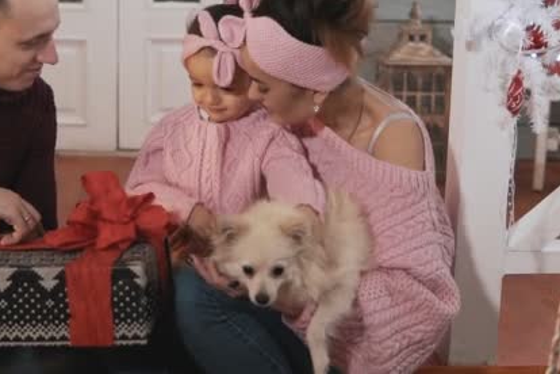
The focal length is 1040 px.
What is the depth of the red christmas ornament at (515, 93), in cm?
228.1
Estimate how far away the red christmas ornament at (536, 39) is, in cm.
228.5
